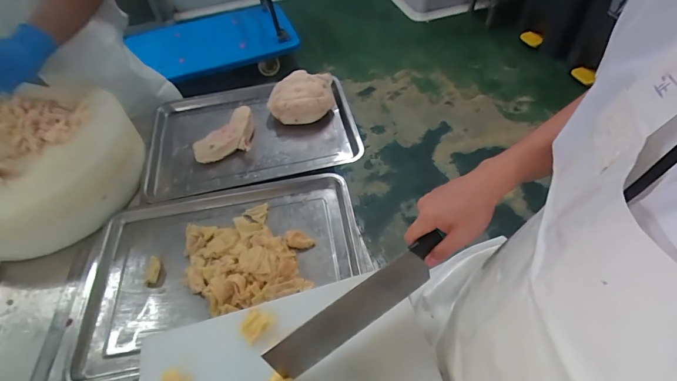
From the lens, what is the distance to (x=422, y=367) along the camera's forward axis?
0.462m

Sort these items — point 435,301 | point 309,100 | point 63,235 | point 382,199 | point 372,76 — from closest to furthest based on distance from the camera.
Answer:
point 435,301
point 63,235
point 309,100
point 382,199
point 372,76

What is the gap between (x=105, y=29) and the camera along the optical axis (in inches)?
34.97

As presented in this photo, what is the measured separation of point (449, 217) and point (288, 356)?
0.797 feet

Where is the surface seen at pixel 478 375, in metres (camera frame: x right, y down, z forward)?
(0.140, 0.186, 0.363)

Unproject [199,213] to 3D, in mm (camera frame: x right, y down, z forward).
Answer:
(-285, 46, 740)

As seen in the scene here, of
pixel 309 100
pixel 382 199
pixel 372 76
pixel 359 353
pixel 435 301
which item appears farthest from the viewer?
pixel 372 76

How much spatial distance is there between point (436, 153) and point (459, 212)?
1576 mm

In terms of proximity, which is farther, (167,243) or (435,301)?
(167,243)

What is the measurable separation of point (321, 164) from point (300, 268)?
0.805 feet

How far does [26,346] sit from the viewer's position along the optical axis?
63.6 cm

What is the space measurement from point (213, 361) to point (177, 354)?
0.158 ft

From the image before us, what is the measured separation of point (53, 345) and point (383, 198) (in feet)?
4.476

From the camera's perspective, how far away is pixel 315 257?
0.656 meters

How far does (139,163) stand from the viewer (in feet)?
2.613

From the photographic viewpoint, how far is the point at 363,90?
251.4 cm

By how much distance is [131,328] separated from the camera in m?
0.601

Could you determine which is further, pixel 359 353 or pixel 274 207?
pixel 274 207

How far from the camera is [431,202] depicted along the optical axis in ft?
1.411

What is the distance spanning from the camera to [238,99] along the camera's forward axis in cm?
98.1

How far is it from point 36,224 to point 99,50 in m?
0.469

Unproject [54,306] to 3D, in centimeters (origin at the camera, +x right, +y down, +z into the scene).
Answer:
(-51.7, 21.1, 65.7)
